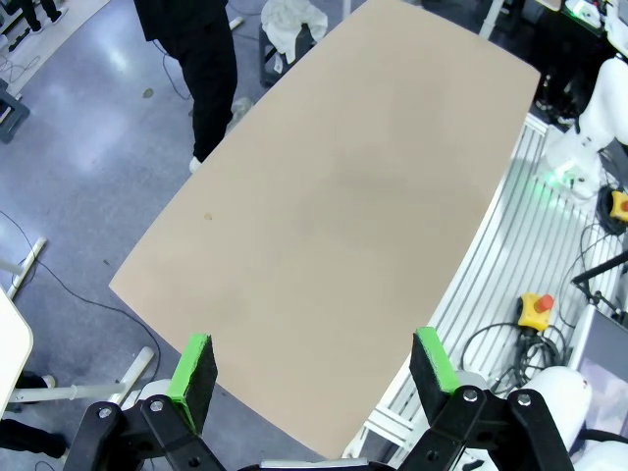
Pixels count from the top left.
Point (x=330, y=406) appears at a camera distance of 61.6 cm.
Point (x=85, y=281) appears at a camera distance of 163.7 cm.
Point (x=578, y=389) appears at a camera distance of 39.3 cm.
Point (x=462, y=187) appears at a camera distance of 74.4 cm.
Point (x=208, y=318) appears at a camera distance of 67.4 cm.
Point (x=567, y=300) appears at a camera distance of 78.8 cm.
